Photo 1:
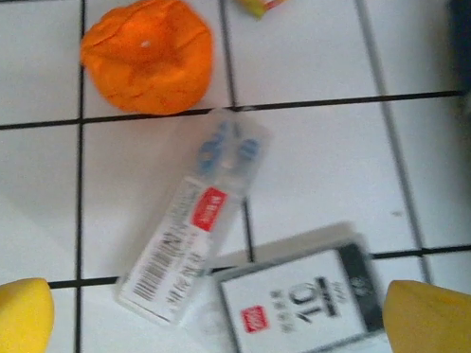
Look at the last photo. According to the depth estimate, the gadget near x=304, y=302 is 21.1 cm from the camera.
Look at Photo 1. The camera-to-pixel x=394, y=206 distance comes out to 23.4 cm.
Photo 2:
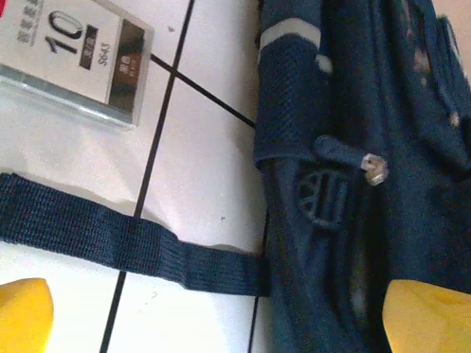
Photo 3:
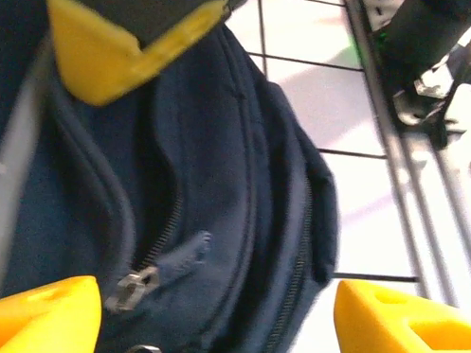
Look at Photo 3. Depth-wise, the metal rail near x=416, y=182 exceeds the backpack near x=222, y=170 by 13.6 cm.
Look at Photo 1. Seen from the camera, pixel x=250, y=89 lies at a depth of 24.8 cm.
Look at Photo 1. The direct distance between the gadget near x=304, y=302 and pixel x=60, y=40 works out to 23.1 cm.
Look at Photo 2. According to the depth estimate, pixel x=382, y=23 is 25.5 cm from the camera.
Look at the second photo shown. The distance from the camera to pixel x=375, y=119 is 22.7 cm.
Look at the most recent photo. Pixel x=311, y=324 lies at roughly 23.6 cm from the camera.
